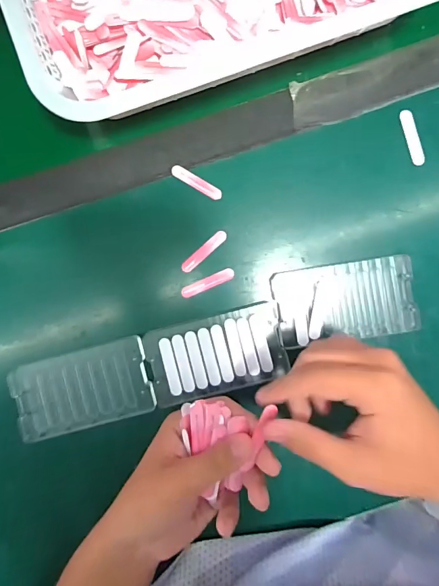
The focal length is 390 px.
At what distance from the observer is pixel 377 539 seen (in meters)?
0.378

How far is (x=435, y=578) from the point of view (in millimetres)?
363

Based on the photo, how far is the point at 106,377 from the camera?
1.152 ft

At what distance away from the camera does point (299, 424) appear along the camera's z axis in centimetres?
26.9

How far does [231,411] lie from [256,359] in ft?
0.205

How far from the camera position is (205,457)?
28.4 cm

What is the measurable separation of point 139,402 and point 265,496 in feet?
0.435

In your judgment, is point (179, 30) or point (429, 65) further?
point (429, 65)

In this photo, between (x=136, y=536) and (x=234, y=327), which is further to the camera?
(x=234, y=327)

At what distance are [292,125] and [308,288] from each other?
0.499ft

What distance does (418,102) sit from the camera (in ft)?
1.136

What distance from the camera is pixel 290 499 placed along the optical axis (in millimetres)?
378

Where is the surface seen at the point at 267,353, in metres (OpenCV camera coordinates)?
(0.042, 0.052, 0.352)

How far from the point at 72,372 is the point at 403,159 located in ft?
1.179

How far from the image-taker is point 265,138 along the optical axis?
13.86 inches

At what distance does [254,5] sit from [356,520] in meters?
0.461

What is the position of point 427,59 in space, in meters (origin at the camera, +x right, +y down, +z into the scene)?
(0.194, -0.218, 0.349)

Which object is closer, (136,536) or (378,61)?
(136,536)

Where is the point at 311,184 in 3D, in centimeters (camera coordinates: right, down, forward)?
(8.5, -10.2, 35.9)

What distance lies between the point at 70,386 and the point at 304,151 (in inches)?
11.97

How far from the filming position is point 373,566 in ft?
1.169
